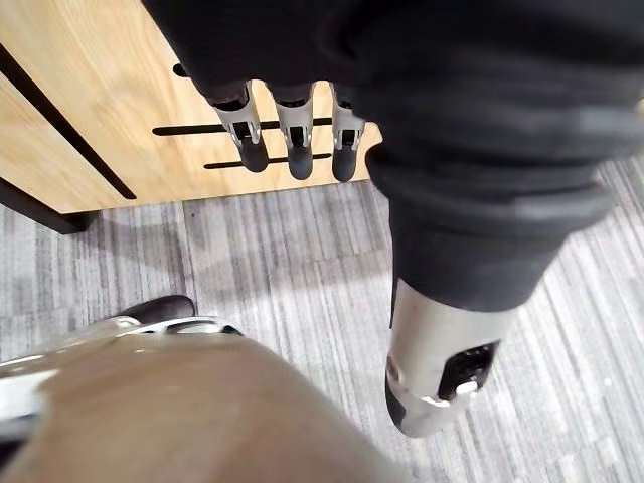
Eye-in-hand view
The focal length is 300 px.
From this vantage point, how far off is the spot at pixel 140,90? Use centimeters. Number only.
31.3
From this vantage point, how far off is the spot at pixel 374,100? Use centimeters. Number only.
6.1
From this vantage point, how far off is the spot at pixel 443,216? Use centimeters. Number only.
6.2
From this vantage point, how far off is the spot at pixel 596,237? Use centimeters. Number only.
80.0
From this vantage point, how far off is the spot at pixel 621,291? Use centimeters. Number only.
77.9
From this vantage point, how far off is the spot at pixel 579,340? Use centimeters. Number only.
72.6
